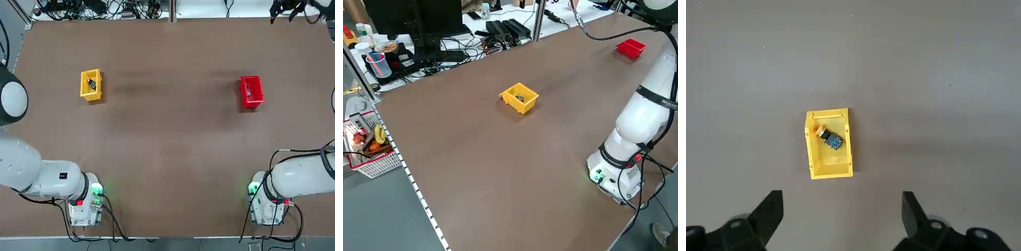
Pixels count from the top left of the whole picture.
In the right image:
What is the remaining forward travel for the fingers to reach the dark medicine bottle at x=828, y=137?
0.425 m.
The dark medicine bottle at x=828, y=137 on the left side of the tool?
Yes.
